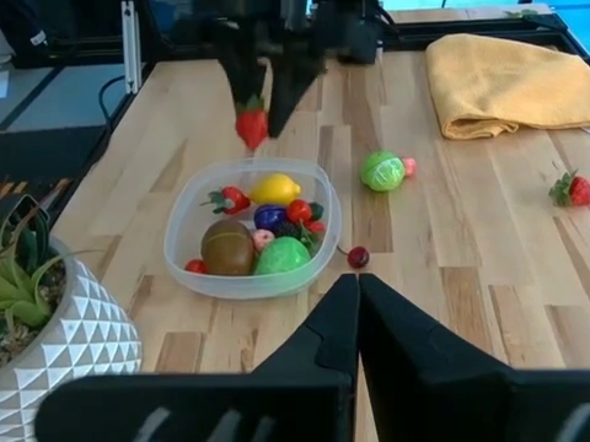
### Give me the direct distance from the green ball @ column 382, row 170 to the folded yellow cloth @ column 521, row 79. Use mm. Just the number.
269

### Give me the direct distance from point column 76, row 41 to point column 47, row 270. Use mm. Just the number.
692

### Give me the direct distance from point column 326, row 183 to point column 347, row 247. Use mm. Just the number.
74

